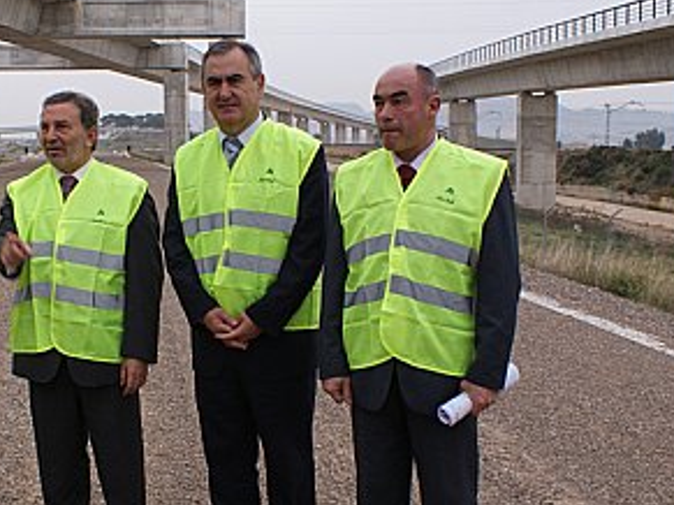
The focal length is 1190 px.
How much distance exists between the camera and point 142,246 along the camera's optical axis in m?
4.59

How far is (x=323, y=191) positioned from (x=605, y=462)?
118 inches

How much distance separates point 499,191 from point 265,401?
1174 millimetres

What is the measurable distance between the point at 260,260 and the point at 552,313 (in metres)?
8.60

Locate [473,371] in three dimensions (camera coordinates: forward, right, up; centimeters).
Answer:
(417, 46, -41)

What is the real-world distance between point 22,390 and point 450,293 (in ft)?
15.4

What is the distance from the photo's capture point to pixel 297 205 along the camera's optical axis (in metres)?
4.44

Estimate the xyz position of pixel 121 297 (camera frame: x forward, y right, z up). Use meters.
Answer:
(4.58, -0.84, -0.18)

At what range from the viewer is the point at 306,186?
14.6 ft

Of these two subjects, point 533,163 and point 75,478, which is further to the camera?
point 533,163

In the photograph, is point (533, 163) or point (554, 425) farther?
point (533, 163)

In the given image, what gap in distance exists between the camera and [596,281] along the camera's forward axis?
16521 mm

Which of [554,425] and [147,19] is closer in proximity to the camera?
[554,425]

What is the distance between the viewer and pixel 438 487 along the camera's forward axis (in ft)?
14.0

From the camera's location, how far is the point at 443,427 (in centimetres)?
423

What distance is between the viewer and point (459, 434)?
14.0 feet

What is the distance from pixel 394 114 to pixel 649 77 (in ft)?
127

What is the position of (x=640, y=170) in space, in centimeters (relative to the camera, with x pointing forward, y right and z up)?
(7612, 1844, 502)

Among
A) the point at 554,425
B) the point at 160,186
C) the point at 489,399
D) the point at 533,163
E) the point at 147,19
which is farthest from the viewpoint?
the point at 533,163

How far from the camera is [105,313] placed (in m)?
4.54

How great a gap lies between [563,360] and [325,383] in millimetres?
5807

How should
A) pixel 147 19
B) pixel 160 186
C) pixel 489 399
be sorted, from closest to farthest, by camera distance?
pixel 489 399
pixel 160 186
pixel 147 19

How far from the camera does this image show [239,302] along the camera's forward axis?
4.43 metres
